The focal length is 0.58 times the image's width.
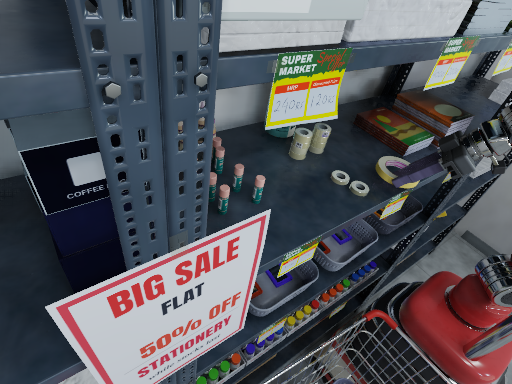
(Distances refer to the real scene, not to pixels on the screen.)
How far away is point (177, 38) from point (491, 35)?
1.999 ft

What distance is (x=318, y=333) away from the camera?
66.98 inches

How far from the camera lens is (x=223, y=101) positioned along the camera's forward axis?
898 mm

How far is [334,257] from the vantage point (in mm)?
1136

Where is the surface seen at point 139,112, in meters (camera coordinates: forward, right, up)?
(0.241, -0.092, 0.063)

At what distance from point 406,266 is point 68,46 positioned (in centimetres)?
236.8

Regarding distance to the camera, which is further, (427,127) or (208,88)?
(427,127)

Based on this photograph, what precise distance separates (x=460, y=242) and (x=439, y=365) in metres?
1.896

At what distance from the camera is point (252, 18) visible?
0.826 ft

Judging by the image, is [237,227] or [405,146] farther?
[405,146]

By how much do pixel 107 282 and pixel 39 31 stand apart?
0.830 ft

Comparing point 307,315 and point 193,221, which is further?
point 307,315

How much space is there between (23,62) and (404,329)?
1.305 m

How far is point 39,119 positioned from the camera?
351 millimetres

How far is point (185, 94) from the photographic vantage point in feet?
0.836

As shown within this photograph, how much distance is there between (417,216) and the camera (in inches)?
54.71

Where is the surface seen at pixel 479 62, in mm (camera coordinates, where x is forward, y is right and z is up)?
(1834, 1349, 782)

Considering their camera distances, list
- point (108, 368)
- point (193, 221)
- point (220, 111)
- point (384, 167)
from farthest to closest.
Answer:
point (220, 111), point (384, 167), point (108, 368), point (193, 221)

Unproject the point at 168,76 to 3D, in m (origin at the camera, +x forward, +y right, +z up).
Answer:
(0.236, -0.068, 0.090)

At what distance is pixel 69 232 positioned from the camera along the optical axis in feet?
1.356

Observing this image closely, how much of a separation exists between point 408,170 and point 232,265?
555 millimetres

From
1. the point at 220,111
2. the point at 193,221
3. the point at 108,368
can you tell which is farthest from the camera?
the point at 220,111

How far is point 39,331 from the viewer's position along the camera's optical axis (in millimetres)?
446
